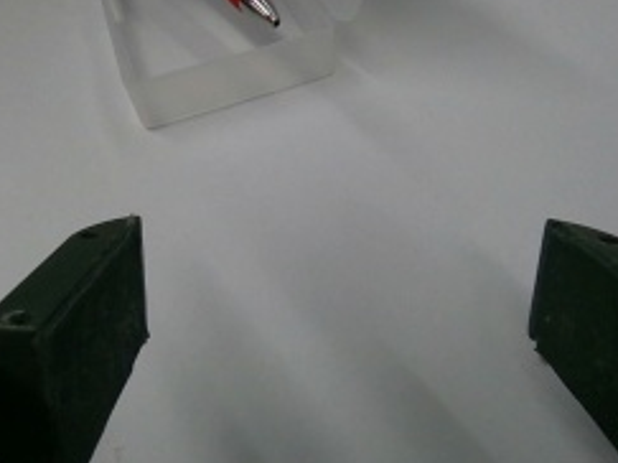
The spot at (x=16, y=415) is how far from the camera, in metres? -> 0.063 m.
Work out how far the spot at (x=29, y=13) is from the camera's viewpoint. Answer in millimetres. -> 227 mm.
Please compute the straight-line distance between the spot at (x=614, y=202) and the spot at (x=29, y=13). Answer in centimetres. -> 23.2 cm.
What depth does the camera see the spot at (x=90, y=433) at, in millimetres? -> 73 mm.
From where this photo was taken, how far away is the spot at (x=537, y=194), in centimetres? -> 15.5 cm.
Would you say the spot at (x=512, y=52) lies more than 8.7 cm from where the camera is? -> Yep.
